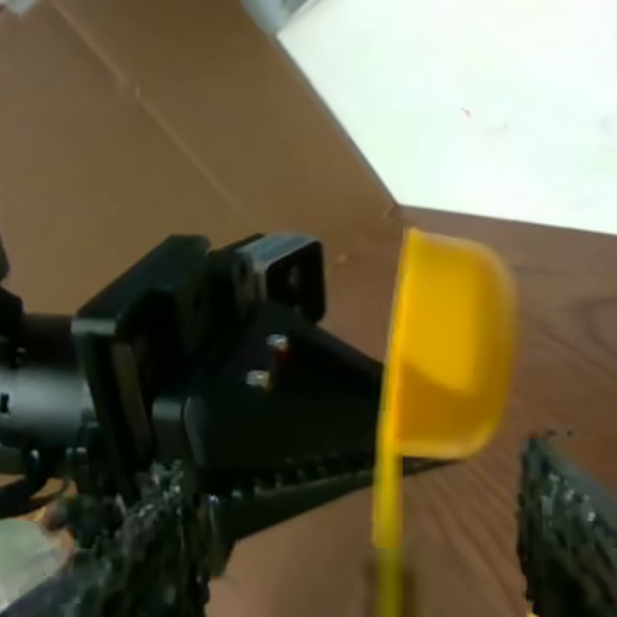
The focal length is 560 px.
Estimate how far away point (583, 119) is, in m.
0.491
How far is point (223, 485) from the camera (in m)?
0.156
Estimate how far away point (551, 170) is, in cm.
58.3
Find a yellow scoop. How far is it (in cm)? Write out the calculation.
Location: (434, 419)
Endpoints: (382, 421), (490, 436)
Apparent span = √((490 - 382)² + (436 - 421)²) = 109 px
Physical span ≈ 2.5 cm
Depth = focal length · physical span / apparent span = 560 · 2.5 / 109 = 12.8 cm
